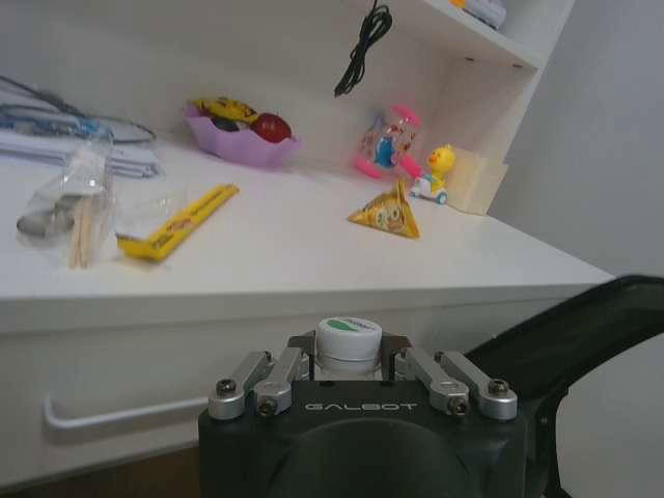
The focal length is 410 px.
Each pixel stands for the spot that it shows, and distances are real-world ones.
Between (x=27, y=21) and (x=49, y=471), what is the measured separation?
649mm

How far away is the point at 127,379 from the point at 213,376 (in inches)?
2.33

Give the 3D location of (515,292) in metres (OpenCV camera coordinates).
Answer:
(0.229, 0.048, 0.497)

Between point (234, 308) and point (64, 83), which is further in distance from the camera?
point (64, 83)

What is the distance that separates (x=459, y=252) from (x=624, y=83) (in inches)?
34.61

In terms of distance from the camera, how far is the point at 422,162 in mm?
1127

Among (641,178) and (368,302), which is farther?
(641,178)

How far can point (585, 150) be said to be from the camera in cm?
111.2

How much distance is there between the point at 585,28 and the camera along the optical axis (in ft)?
3.662

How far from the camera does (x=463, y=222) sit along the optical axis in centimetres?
78.7

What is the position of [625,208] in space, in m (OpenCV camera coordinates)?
(0.778, -0.117, 1.058)

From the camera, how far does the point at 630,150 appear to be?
104.1 cm

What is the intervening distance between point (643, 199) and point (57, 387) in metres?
1.254

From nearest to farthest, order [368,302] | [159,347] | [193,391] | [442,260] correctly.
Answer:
[159,347]
[193,391]
[368,302]
[442,260]

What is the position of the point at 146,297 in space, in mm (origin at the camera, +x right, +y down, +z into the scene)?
(-110, 27, 246)

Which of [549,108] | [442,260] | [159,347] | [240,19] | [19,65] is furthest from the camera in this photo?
[549,108]

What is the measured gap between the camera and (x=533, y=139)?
1.206 meters

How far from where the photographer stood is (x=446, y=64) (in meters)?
1.034

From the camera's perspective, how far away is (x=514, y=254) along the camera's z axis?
656mm

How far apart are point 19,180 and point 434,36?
83.9cm

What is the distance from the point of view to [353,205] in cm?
64.9

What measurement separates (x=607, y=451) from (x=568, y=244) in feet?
1.816

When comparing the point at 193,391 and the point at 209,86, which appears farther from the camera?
the point at 209,86
